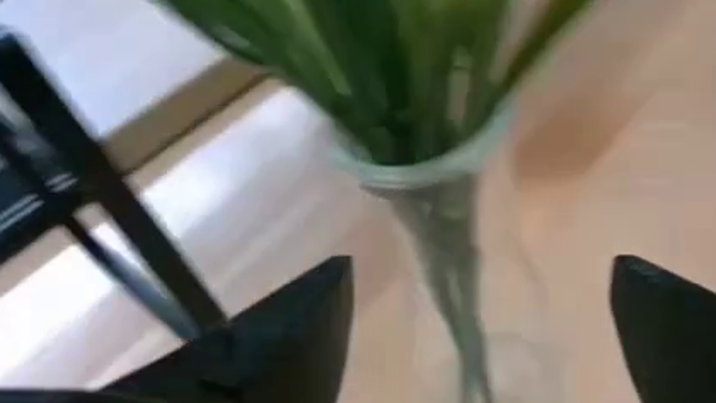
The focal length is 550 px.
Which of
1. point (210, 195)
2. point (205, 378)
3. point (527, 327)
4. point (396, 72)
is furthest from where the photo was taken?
point (210, 195)

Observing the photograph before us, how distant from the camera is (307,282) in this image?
0.093 m

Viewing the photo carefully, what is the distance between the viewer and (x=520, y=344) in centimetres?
23.6

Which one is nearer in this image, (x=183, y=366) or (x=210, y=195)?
(x=183, y=366)

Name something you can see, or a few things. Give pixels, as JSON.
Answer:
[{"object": "vase", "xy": [457, 284]}]

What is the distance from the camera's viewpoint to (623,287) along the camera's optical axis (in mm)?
95

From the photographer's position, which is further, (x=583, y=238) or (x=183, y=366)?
(x=583, y=238)

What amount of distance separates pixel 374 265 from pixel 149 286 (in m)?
0.135

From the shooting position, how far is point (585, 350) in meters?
0.224

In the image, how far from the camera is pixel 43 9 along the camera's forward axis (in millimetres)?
277

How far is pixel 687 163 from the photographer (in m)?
0.278

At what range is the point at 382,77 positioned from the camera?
96 millimetres

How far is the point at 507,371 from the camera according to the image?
0.229 metres

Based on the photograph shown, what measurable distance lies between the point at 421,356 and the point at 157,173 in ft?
0.852

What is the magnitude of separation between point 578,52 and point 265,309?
1.195ft

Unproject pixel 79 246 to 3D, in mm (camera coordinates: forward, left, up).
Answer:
(381, 180, -29)

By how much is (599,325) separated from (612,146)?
121mm

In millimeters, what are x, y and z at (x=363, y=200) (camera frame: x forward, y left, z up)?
(332, -5, 1)
